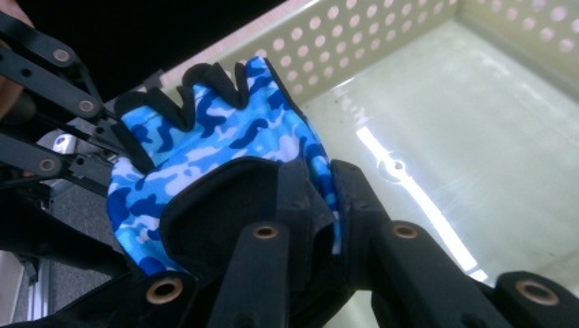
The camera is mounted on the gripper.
[request] For this image, determine the depth of point 120,172.
A) 12.1 inches B) 7.1 inches C) 4.2 inches D) 20.5 inches
[reply] C
[request] What's the length of the vector from point 32,275 to point 518,249?
A) 48.7 inches B) 70.1 inches
[reply] A
[request] How distant is point 185,105 from point 120,172?
A) 1.3 inches B) 2.7 inches
[reply] A
[request] How far away from the viewer does point 185,105 sit?
A) 4.4 inches B) 6.5 inches
[reply] A
[request] Guess how far point 32,275 is from the lens.
A) 36.3 inches B) 61.6 inches C) 12.6 inches D) 21.4 inches
[reply] A
